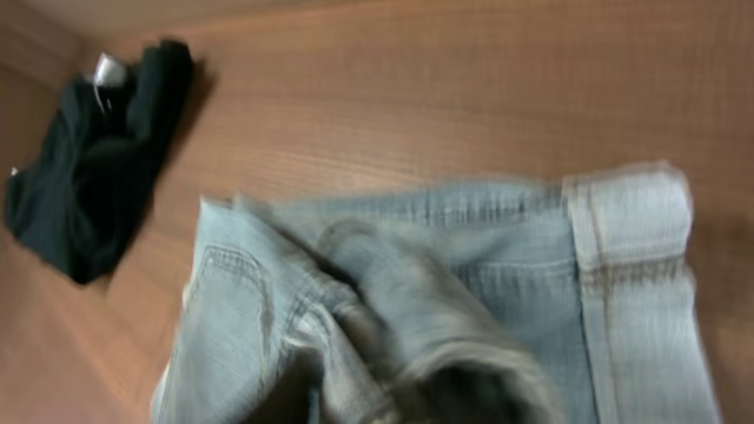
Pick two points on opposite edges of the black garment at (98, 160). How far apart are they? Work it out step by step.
True size ≈ 26.1 cm
Edges: (41, 257), (170, 41)
Apparent size = √((170 - 41)² + (257 - 41)²) = 252 px
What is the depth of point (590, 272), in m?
0.155
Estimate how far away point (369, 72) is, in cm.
27.2
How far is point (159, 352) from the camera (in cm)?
30.4
